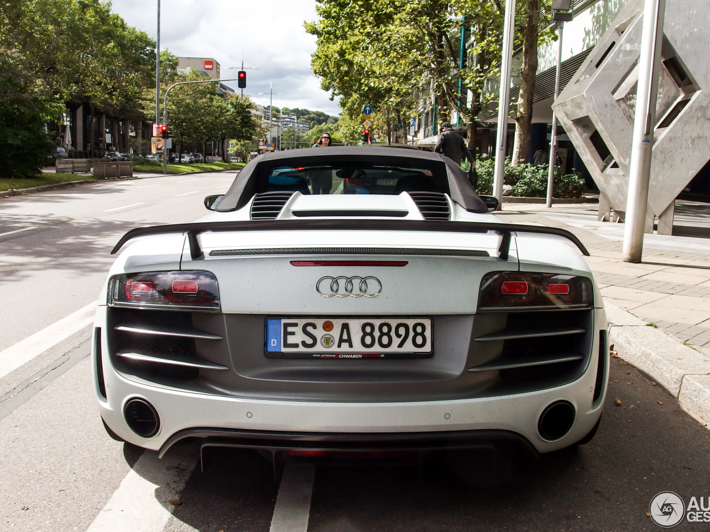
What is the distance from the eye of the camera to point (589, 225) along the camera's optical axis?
12696 mm

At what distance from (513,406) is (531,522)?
0.45 meters

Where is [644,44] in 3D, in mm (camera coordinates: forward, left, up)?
(7694, -3300, 2524)

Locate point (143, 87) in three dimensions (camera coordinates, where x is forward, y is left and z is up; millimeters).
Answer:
(58778, 18656, 15763)

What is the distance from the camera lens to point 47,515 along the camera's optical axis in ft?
7.55

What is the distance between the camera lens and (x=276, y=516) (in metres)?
2.33

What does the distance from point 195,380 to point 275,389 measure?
0.96 feet

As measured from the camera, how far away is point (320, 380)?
7.20ft

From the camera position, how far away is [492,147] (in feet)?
155

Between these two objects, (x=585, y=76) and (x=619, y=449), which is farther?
(x=585, y=76)

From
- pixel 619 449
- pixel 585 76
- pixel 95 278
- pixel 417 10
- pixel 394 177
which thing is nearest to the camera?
pixel 619 449

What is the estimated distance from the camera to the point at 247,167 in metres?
3.82

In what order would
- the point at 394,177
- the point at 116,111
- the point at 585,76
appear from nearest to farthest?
the point at 394,177 < the point at 585,76 < the point at 116,111

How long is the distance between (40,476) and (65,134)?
197 feet

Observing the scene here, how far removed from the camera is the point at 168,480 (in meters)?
2.60

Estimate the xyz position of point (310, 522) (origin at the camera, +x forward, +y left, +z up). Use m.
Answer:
(2.29, 0.15, -0.88)

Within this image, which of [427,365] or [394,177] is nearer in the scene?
[427,365]

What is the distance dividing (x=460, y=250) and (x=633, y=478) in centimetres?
130

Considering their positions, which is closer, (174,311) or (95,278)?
(174,311)

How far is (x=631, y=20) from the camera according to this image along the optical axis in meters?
12.0

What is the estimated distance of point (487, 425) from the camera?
2200 millimetres

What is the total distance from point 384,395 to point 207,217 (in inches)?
67.2

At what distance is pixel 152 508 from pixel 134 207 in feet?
48.5
